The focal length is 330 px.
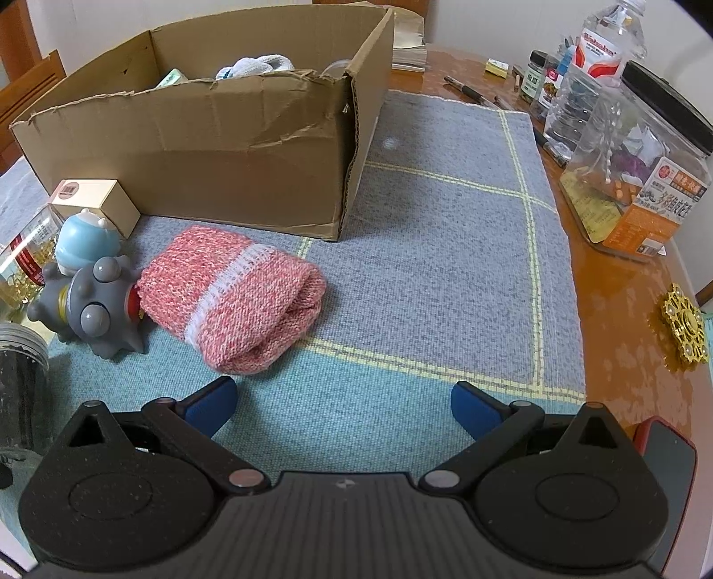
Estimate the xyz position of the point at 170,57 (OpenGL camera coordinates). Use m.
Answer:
(-0.206, 0.295, -0.269)

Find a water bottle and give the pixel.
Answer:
[597, 58]

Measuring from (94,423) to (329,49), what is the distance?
0.345m

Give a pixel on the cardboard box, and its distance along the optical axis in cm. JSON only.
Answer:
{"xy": [223, 147], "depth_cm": 14.0}

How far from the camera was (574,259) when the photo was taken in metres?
0.198

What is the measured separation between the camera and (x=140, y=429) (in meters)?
0.076

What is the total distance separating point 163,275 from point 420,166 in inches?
7.77

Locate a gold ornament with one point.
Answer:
(684,330)

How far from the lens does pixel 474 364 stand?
157 millimetres

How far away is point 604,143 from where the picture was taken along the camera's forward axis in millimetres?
182

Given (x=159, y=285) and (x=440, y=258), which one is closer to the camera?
(x=159, y=285)

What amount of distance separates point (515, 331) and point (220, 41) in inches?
15.21

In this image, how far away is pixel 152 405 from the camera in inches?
3.50

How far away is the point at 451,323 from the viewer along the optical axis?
0.168 meters

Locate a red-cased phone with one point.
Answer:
(664, 468)

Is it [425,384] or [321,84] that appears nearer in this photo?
[321,84]

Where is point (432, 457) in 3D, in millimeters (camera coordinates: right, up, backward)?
(39, -68, -134)

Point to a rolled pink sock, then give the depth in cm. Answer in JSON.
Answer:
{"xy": [232, 303], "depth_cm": 13.4}

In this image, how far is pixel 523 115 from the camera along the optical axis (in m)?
0.284

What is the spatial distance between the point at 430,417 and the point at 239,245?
4.75 inches

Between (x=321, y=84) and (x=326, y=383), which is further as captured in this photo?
(x=326, y=383)

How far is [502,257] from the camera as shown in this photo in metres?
0.192

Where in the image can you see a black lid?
[668,105]
